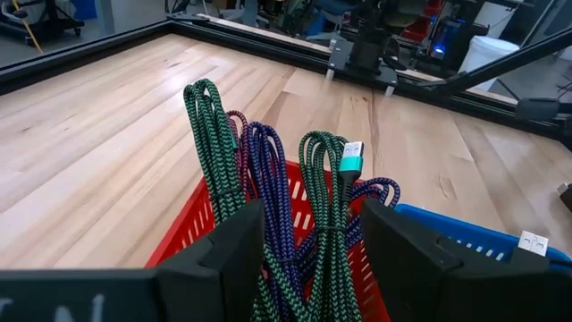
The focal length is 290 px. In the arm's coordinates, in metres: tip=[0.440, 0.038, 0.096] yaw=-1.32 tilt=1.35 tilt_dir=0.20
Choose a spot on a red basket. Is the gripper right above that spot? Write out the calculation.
Red basket: at (193, 224)
Where the gripper would land: (290, 286)
Gap right in the image: about -0.053 m
Gap up in the image: about 0.034 m
Image right, in the arm's axes = (cos(yaw), sin(yaw)) = (cos(-1.32), sin(-1.32)) = (0.248, -0.969)
Image up, in the arm's axes = (-sin(yaw), cos(yaw)) = (0.969, 0.248)
Move = gap right * image right + gap up * image up = -0.053 * (0.248, -0.969) + 0.034 * (0.969, 0.248) = (0.020, 0.060) m
Target = tip + move = (0.440, 0.038) + (0.020, 0.060) = (0.460, 0.098) m
Distance to move = sqrt(0.020^2 + 0.060^2) = 0.063 m
Lined up (within 0.02 m)? 0.063 >= 0.02, so no
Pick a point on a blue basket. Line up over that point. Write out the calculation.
Blue basket: at (489, 241)
Where the gripper would land: (290, 286)
Gap right in the image: about 0.130 m
Gap up in the image: about 0.045 m
Image right, in the arm's axes = (cos(yaw), sin(yaw)) = (cos(-1.32), sin(-1.32)) = (0.248, -0.969)
Image up, in the arm's axes = (-sin(yaw), cos(yaw)) = (0.969, 0.248)
Move = gap right * image right + gap up * image up = 0.130 * (0.248, -0.969) + 0.045 * (0.969, 0.248) = (0.076, -0.115) m
Target = tip + move = (0.440, 0.038) + (0.076, -0.115) = (0.516, -0.077) m
Distance to move = sqrt(0.076^2 + (-0.115)^2) = 0.138 m
Lined up before moving (within 0.02 m)? 0.138 >= 0.02, so no
